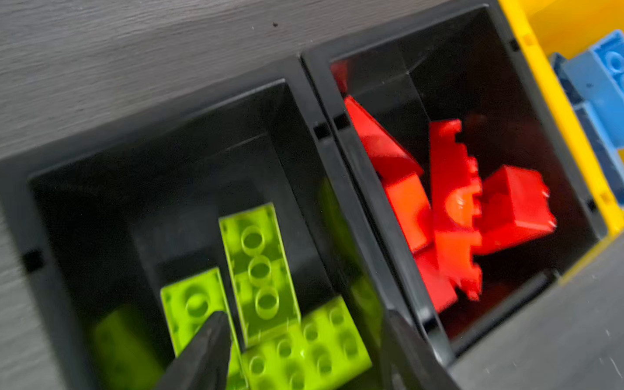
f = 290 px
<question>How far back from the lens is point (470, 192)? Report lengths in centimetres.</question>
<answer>approximately 15.4 cm</answer>
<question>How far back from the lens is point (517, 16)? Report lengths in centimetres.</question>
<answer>approximately 15.4 cm</answer>
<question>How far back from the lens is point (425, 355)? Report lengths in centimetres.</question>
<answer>approximately 7.9 cm</answer>
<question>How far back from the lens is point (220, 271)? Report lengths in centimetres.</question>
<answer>approximately 18.1 cm</answer>
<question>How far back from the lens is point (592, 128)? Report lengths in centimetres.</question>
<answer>approximately 17.7 cm</answer>
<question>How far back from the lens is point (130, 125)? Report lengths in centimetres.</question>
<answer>approximately 10.5 cm</answer>
